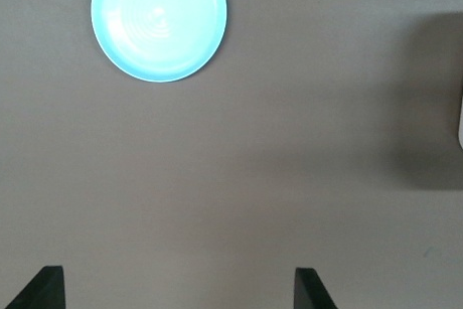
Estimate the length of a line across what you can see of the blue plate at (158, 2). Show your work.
Real size ~ 18.3 cm
Edge pixels: (92, 11), (225, 11)
Size in pixels = 225 - 92 = 133 px
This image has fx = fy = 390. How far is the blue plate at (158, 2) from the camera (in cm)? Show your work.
Distance from the camera = focal length * real size / size in pixels = 390 * 18.3 / 133 = 53.7 cm
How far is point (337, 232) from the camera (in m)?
0.61
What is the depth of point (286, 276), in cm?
62.6
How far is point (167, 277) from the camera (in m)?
0.63
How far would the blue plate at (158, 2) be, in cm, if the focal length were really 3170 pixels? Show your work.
Distance from the camera = focal length * real size / size in pixels = 3170 * 18.3 / 133 = 436.2 cm
